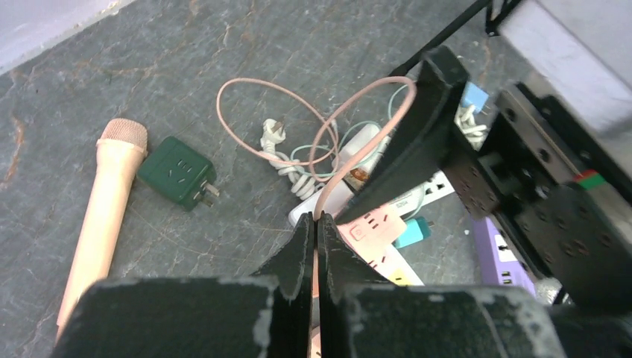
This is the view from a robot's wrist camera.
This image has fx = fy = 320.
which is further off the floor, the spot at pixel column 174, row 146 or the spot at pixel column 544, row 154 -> spot at pixel column 544, row 154
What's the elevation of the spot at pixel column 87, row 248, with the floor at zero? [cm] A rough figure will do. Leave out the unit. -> 3
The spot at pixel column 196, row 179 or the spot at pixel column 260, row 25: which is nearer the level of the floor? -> spot at pixel column 260, row 25
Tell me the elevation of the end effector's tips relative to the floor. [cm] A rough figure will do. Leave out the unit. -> 25
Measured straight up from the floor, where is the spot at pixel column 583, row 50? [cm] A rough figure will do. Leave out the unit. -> 35
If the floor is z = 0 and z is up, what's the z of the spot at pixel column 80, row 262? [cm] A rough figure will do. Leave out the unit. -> 3
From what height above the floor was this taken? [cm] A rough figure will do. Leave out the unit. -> 40
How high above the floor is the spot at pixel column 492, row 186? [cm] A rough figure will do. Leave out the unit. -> 26
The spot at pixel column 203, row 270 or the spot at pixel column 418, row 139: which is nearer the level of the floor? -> spot at pixel column 203, row 270
